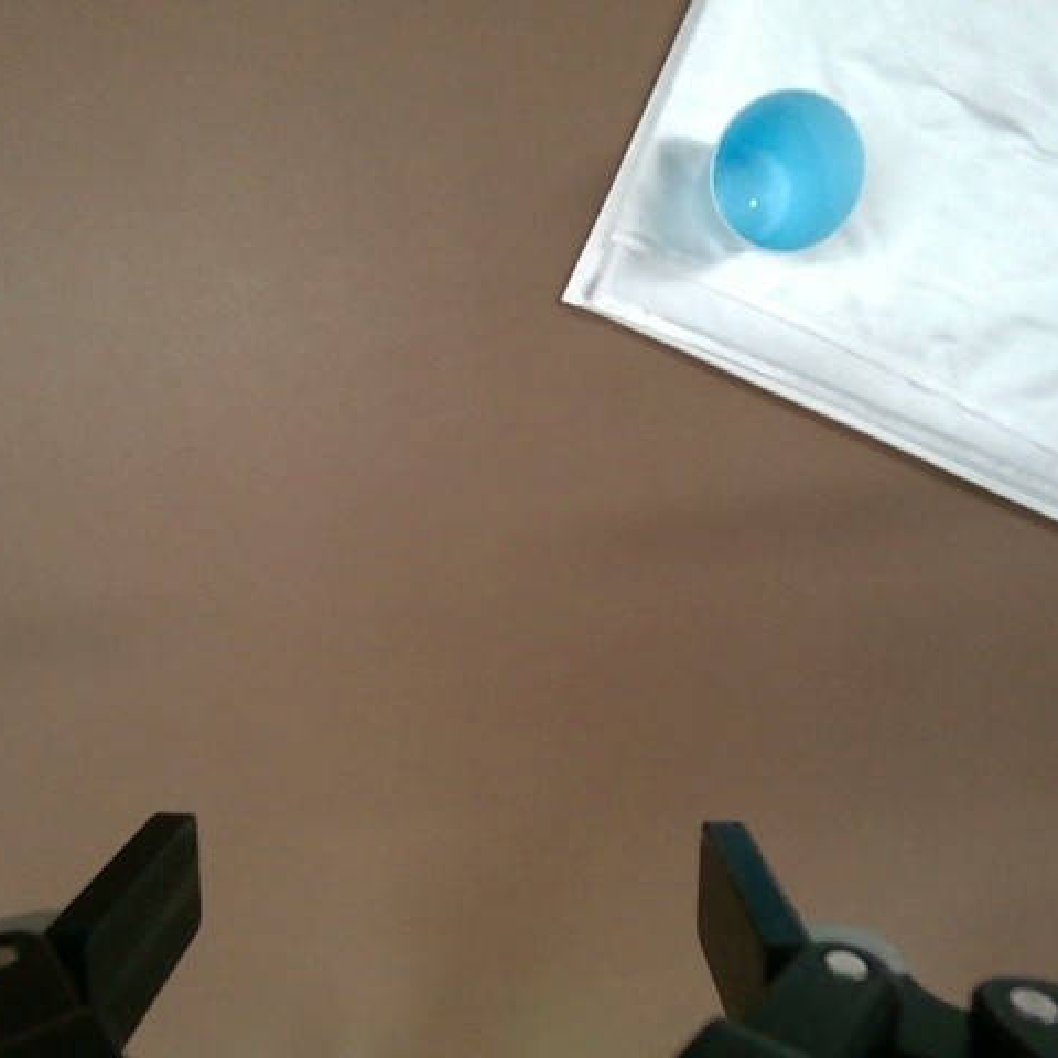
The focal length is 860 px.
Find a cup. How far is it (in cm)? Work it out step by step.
Pixel: (785, 168)
Edge pixels: (786, 91), (786, 250)
Size in pixels = 250 - 91 = 159 px
True size ≈ 8.2 cm
Distance = focal length × true size / size in pixels = 860 × 8.2 / 159 = 44.4 cm
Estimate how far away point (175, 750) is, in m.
0.582
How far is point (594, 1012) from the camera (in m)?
0.632
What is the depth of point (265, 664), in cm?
56.7
